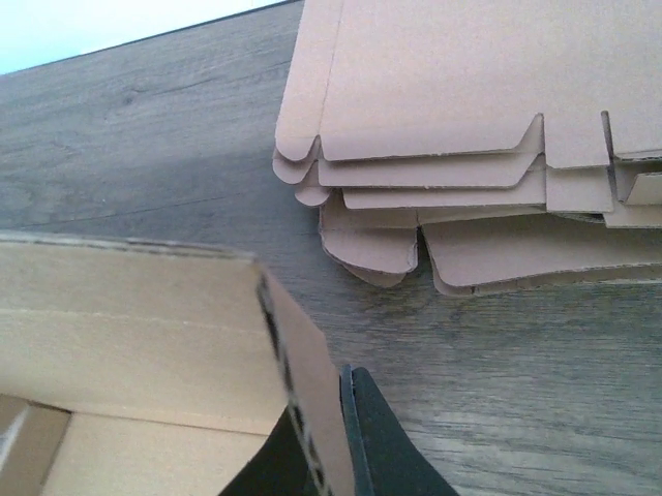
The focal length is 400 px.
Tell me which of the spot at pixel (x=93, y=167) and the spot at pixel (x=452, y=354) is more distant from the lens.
the spot at pixel (x=93, y=167)

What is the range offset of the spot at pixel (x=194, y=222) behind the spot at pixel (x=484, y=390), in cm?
10.4 cm

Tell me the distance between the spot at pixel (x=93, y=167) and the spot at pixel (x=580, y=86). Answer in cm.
38.2 cm

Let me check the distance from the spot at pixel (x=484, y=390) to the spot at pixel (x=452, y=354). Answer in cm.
2.2 cm

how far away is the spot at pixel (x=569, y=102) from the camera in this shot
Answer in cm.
20.9 cm

